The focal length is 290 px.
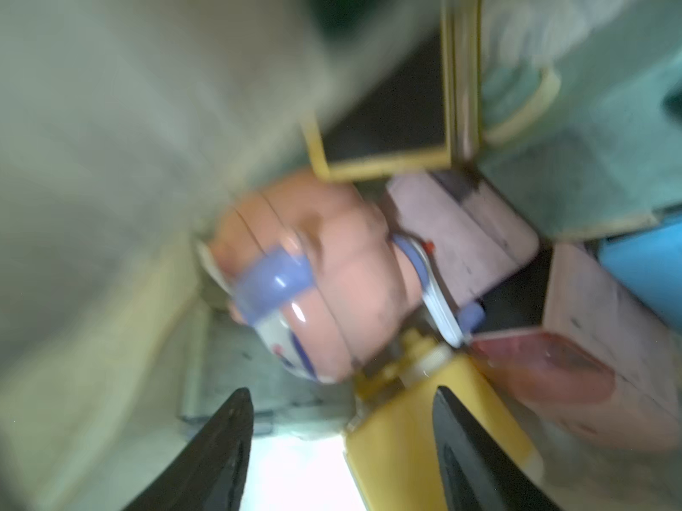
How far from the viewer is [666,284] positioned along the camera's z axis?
118mm

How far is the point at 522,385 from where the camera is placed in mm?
137

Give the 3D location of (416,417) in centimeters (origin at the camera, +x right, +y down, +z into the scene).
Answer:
(3.6, 7.2, 13.7)

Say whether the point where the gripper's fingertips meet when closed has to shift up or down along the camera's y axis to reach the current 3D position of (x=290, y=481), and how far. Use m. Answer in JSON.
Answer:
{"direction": "down", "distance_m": 0.070}

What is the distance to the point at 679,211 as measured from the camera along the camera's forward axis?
10.5 cm

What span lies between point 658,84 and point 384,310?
0.358 ft

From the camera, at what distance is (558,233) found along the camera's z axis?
0.134m

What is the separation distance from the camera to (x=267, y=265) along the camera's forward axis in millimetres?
109

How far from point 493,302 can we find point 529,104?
8.4cm

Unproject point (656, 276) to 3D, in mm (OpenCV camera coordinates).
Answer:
(132, 8, 118)

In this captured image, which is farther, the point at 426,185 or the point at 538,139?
the point at 426,185

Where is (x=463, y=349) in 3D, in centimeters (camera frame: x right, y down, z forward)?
(6.4, 4.6, 14.9)

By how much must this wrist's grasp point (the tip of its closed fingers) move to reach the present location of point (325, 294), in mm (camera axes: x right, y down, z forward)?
(-8, -35, 17)

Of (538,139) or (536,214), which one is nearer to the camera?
(538,139)

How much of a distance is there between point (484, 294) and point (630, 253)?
0.059 meters

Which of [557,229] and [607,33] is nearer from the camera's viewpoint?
[607,33]

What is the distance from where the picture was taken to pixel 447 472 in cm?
8.3

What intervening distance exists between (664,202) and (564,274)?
4.0cm

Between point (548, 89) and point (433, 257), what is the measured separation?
0.268 feet

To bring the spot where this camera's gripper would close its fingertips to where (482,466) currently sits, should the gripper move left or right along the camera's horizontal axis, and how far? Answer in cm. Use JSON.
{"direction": "right", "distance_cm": 2.7}

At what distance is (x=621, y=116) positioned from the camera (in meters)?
0.092

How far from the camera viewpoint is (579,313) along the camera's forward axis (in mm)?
122

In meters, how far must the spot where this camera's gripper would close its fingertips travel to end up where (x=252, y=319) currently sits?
0.049

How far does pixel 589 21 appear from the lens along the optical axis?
0.372ft

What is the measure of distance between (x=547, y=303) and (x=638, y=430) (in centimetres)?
6.9
